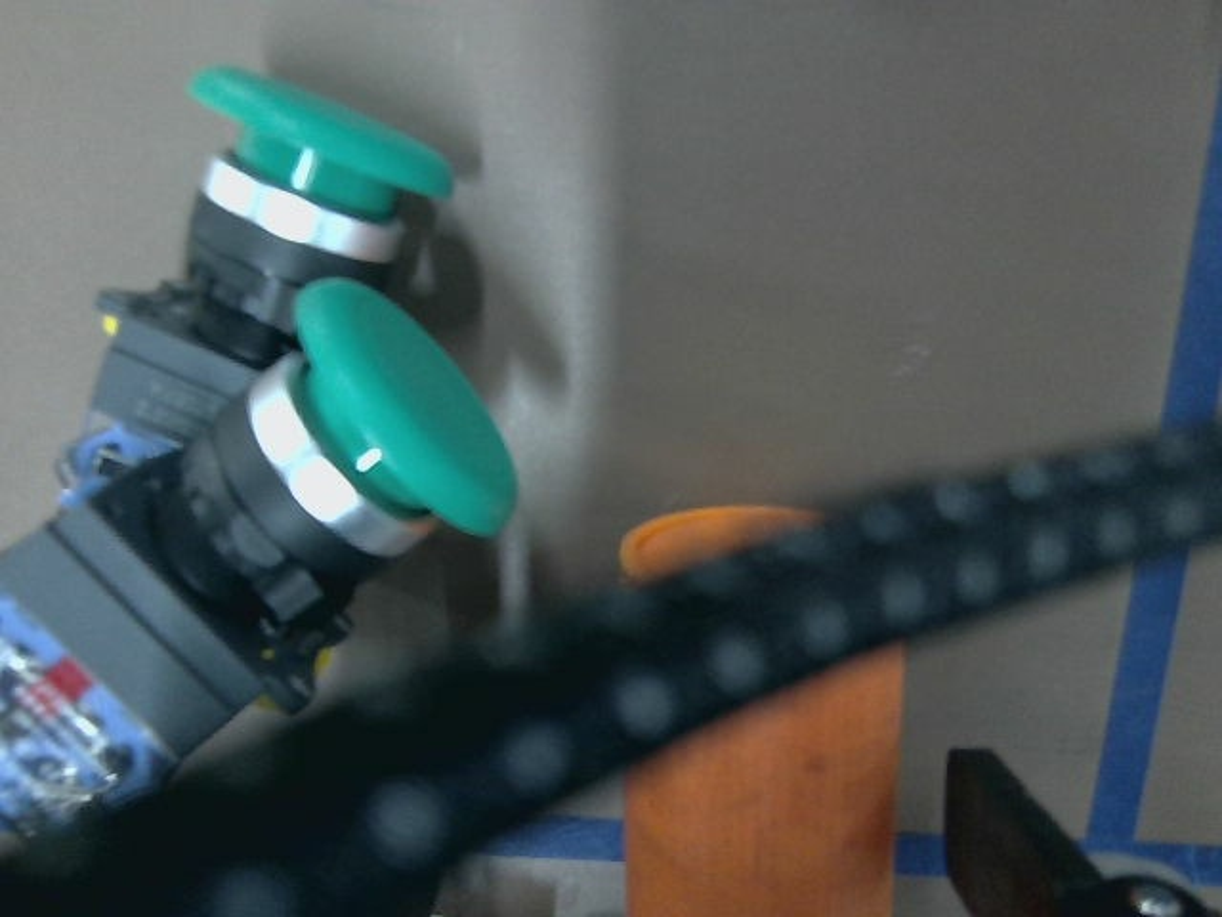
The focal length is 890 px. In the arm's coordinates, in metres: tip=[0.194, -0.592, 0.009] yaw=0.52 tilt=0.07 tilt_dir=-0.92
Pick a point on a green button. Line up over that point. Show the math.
Green button: pixel (396, 415)
Where the gripper would land: (684, 779)
Error right in the image ~ -0.038 m
Error up in the image ~ 0.073 m
Image right, in the arm's axes = (cos(yaw), sin(yaw)) = (cos(0.52), sin(0.52)) = (0.868, 0.497)
Image up, in the arm's axes = (-sin(yaw), cos(yaw)) = (-0.497, 0.868)
Move = error right * image right + error up * image up = -0.038 * (0.868, 0.497) + 0.073 * (-0.497, 0.868) = (-0.069, 0.044) m
New position = tip + move = (0.194, -0.592) + (-0.069, 0.044) = (0.125, -0.548) m
Distance to move = sqrt((-0.069)**2 + 0.044**2) = 0.082 m
Lined up before moving (within 0.02 m)? 0.082 >= 0.02, so no
